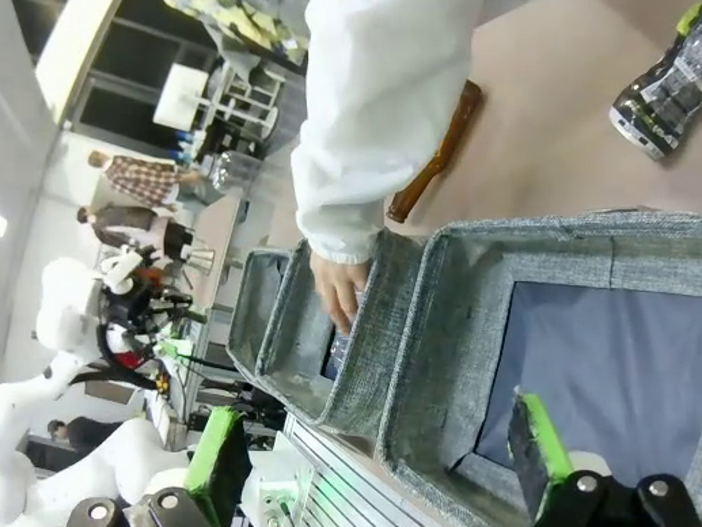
Q1. Distance from camera to pixel (194, 276): does it exceed 5 m? (Y/N)
A1. N.

Q2. Give the depth of pixel (49, 52) relative to the camera.
A2. 3.96 m.

Q3. Pixel (3, 152) and pixel (52, 78): how much farther off is the second one?
A3. 0.80 m.

Q4. what depth is pixel (126, 224) at
A4. 4.86 m.

Q5. Estimate how far from the lens pixel (334, 390) is.
A5. 0.46 m.

